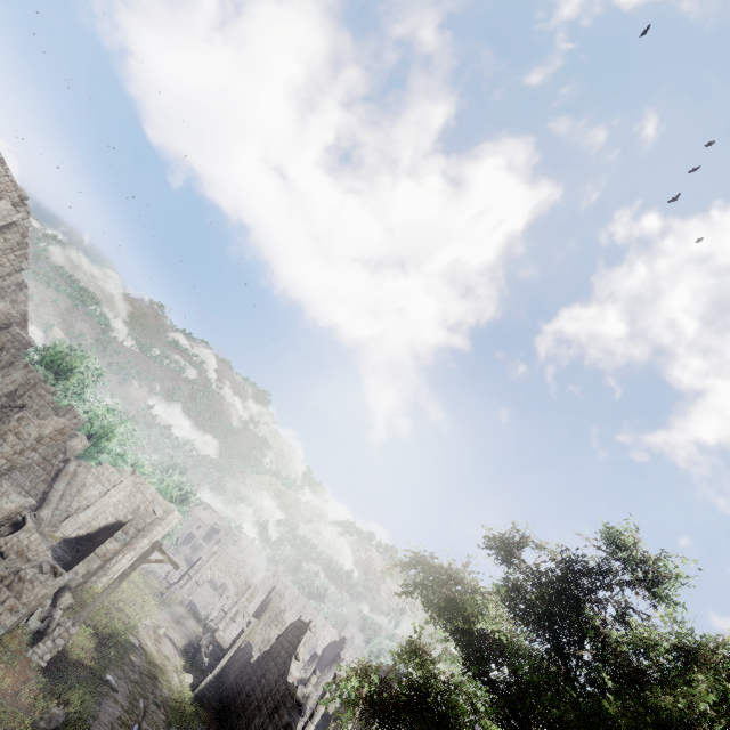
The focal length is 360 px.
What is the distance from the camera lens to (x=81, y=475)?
26094mm

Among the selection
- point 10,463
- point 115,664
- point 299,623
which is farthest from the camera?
point 299,623

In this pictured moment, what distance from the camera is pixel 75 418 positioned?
26.8 meters

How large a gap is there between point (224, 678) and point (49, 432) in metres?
25.0

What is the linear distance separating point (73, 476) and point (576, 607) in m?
30.4

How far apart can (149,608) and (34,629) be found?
16.6 meters

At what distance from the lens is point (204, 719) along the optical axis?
1972 centimetres

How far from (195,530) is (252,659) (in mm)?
58101

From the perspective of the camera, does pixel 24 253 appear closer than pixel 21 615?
No

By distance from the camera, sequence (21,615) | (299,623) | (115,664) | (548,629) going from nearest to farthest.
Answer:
(548,629)
(21,615)
(115,664)
(299,623)

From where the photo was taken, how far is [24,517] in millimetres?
17625

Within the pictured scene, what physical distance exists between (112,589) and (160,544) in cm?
205

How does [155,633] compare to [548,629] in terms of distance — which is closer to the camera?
[548,629]

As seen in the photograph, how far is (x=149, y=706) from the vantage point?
16.3m

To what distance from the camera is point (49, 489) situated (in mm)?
24719

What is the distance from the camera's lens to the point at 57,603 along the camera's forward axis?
16156 mm

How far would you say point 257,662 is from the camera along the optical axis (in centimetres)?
2480

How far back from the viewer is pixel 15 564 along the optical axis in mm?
15656

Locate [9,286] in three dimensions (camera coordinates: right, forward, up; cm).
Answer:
(-3228, 3316, 710)

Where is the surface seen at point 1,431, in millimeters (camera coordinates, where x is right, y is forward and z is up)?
(-13756, 13820, -2527)

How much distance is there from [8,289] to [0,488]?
2565 centimetres

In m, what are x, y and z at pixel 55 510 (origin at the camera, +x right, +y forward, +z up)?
(-20.65, 24.34, -9.70)

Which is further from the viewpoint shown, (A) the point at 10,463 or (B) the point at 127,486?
(B) the point at 127,486
